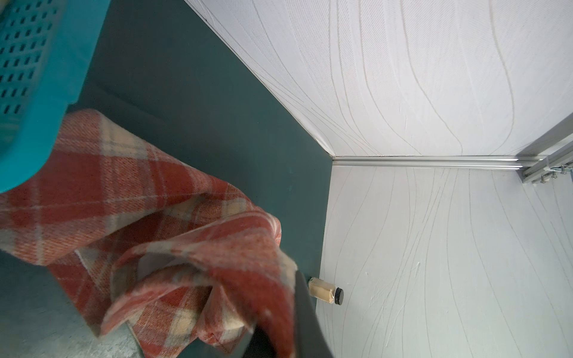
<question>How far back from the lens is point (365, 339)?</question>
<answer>Approximately 25.5 in.</answer>
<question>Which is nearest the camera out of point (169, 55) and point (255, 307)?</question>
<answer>Point (255, 307).</answer>
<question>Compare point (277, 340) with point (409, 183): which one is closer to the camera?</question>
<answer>Point (277, 340) is closer to the camera.</answer>
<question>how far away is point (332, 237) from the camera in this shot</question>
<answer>30.4 in or so.</answer>
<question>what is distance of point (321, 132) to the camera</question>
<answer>I'd estimate 25.4 in.</answer>
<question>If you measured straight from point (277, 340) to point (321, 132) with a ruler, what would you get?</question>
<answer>I get 24.4 in.</answer>
